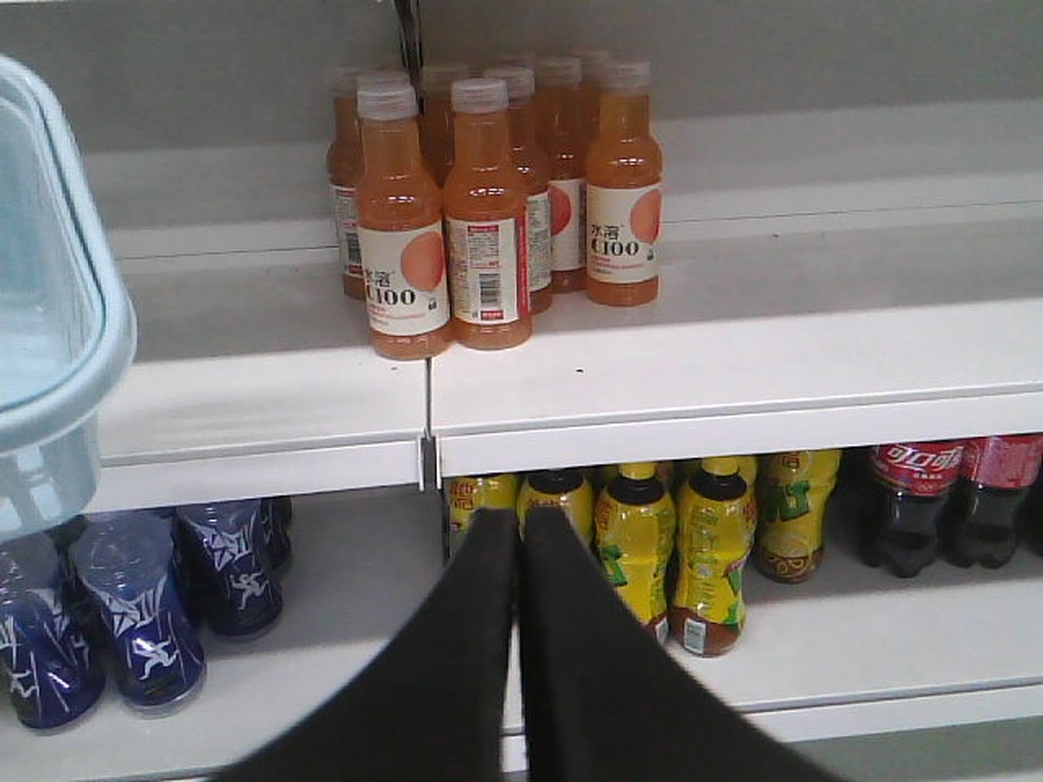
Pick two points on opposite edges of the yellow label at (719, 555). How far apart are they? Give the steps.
Actual size ≈ 5.4 cm
Opposite edges: (679, 551), (745, 558)
Size in pixels = √((745 - 679)² + (558 - 551)²) = 66 px
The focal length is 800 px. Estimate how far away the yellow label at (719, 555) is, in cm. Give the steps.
Depth = focal length · actual size / size in pixels = 800 · 5.4 / 66 = 65.5 cm
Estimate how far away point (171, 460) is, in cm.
51.4
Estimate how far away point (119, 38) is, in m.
0.715
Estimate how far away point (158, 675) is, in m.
0.677
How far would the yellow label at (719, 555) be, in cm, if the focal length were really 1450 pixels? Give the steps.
Depth = focal length · actual size / size in pixels = 1450 · 5.4 / 66 = 118.6 cm
